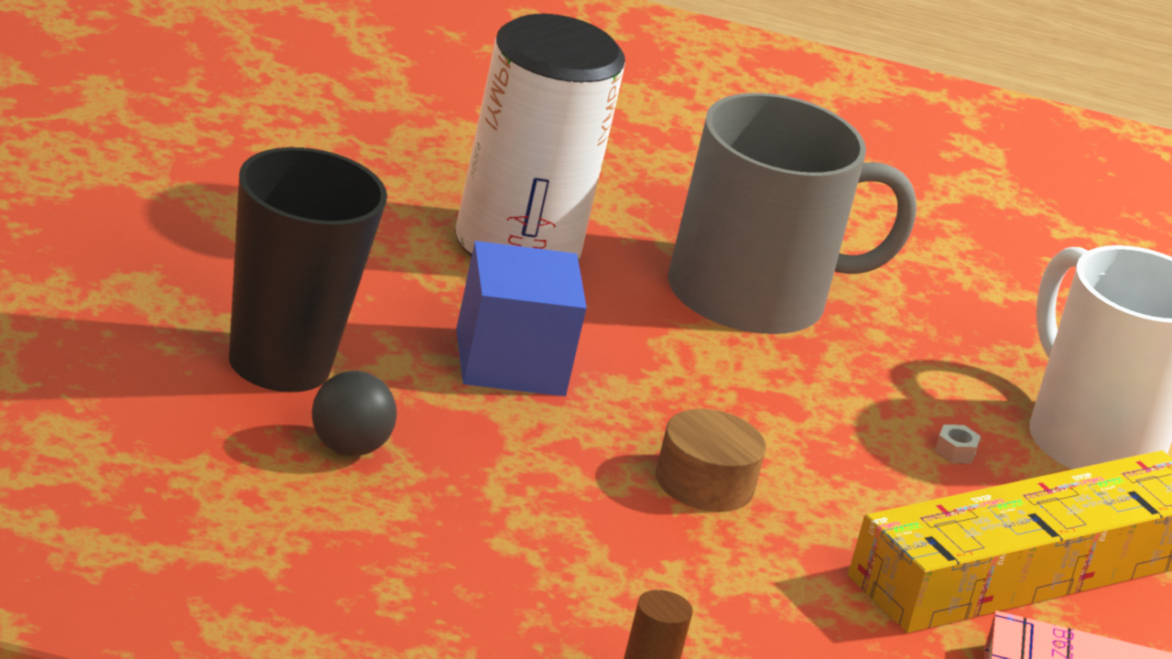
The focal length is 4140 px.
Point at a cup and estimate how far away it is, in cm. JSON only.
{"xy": [298, 263], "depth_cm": 192.8}
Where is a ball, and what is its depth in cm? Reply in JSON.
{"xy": [353, 413], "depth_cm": 191.4}
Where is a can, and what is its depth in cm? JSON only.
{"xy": [540, 135], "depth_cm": 206.4}
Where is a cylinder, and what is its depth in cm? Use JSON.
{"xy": [710, 459], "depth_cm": 194.7}
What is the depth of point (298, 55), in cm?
226.8
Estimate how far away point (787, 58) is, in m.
2.384
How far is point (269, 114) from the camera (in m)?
2.204
